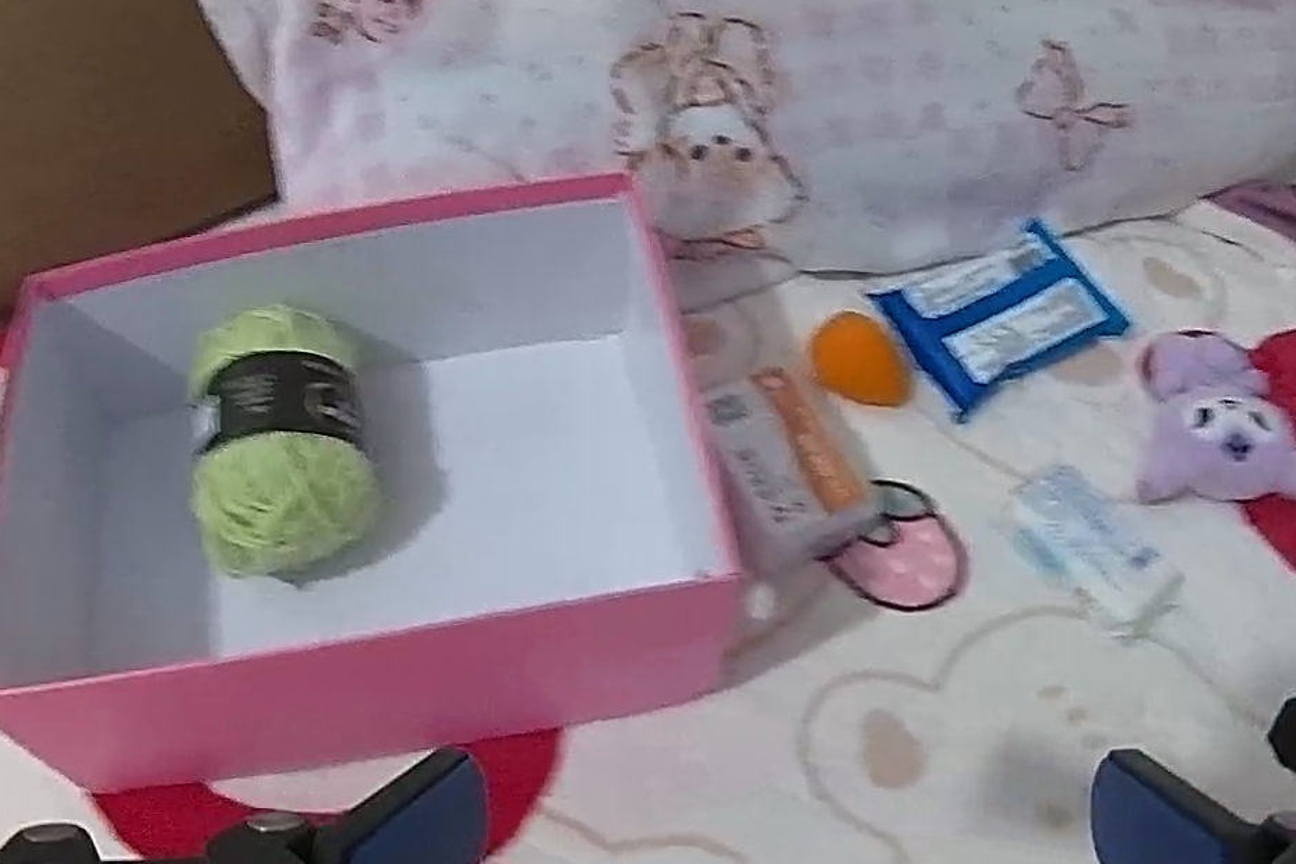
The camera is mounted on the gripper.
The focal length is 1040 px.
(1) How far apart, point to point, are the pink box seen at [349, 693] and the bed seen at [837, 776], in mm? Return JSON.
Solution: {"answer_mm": 196}
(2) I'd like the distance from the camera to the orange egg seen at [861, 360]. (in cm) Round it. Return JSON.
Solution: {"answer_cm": 51}
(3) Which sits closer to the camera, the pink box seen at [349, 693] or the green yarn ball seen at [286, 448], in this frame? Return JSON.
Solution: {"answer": "pink box"}
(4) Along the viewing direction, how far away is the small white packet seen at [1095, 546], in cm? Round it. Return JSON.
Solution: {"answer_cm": 47}
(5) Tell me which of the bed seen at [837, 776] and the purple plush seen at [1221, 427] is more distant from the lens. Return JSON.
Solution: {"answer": "purple plush"}
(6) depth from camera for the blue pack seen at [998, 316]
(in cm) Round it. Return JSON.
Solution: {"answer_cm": 54}
